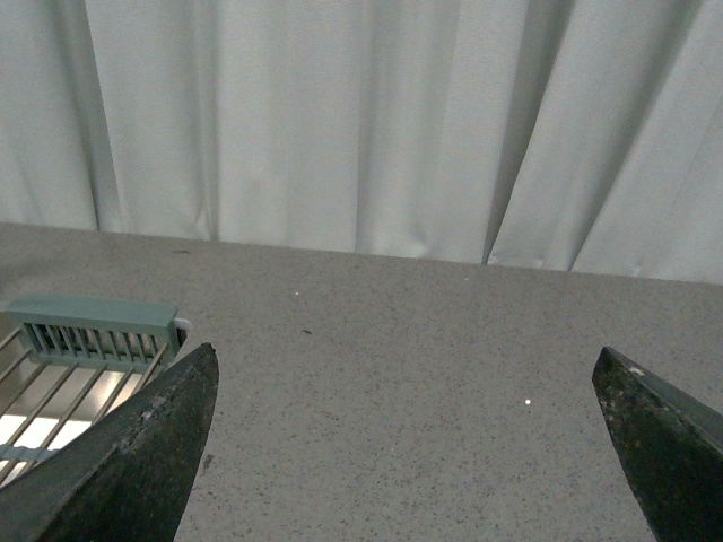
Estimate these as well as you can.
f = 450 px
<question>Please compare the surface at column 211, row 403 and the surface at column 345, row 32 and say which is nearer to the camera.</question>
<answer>The surface at column 211, row 403.</answer>
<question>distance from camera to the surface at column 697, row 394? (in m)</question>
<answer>About 0.476 metres.</answer>
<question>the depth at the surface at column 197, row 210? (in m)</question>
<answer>About 0.661 metres.</answer>
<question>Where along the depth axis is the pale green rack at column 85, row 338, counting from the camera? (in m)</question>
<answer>About 0.515 metres.</answer>
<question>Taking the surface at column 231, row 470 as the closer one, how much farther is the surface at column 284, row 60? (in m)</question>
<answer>About 0.158 metres.</answer>
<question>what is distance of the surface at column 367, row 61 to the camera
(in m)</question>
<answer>About 0.529 metres.</answer>
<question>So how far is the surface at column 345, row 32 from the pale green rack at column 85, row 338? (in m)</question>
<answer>About 0.457 metres.</answer>
